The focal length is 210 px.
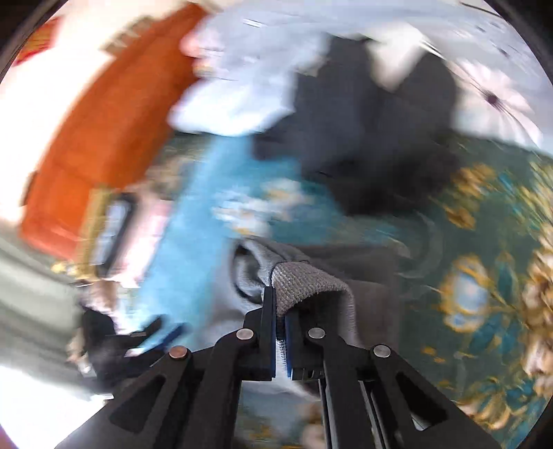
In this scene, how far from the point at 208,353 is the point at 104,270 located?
24.42 inches

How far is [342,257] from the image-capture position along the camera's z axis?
0.244 m

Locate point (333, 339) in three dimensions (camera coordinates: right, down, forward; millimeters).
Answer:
(22, 40, 74)

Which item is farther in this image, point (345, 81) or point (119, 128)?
point (119, 128)

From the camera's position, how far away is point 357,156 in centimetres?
26.0

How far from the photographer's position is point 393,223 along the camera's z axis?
0.805 feet

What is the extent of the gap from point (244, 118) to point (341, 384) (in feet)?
1.820

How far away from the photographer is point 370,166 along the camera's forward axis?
0.788 feet

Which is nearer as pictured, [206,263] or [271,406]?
[271,406]

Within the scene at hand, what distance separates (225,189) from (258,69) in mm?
339

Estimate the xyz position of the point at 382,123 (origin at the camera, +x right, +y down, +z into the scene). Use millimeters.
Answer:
(133, -142, 215)

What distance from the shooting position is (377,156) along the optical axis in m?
0.233

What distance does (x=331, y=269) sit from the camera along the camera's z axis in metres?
0.236

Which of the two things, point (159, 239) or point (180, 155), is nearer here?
point (159, 239)

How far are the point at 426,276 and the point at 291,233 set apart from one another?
0.206 m

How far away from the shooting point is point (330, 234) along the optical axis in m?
0.292

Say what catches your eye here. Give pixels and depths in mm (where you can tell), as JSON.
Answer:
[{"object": "orange wooden headboard", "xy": [103, 114]}, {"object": "sweater", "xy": [373, 297], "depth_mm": 201}]

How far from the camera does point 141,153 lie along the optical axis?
86.3 cm
